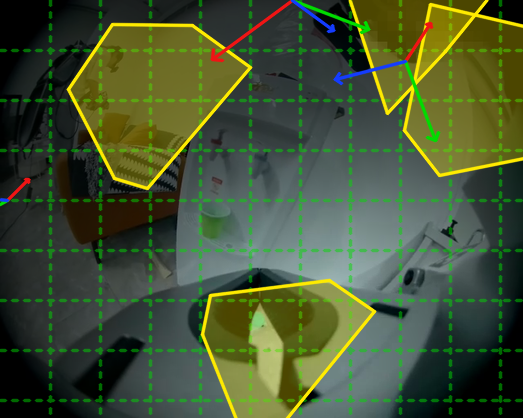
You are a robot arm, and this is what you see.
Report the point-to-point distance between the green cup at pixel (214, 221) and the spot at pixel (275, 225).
133 mm.

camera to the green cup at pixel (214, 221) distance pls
258 mm.

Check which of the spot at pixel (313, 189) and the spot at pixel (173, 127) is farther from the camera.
The spot at pixel (173, 127).

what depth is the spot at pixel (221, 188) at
311 mm.

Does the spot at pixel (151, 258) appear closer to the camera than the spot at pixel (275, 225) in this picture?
No.

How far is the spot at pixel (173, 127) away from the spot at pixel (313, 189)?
1017 mm.

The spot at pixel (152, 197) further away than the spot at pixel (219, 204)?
Yes.

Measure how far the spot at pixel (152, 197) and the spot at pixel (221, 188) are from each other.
517 mm.

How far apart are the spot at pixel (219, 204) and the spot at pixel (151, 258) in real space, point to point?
636 mm.

